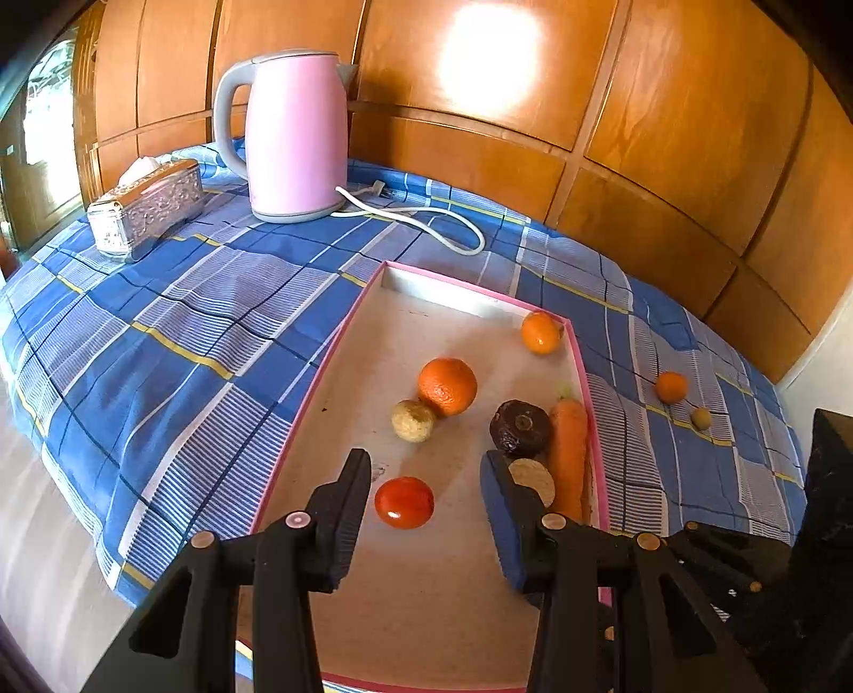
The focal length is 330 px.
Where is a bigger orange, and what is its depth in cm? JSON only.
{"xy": [445, 381], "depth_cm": 20.3}
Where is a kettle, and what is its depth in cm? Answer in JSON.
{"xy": [294, 167], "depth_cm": 33.1}
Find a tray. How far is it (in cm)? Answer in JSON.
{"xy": [425, 610], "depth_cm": 14.0}
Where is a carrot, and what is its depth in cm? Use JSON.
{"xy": [566, 453], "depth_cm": 19.7}
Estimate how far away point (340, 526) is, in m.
0.079
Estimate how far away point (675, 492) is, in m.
0.219
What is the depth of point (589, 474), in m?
0.194
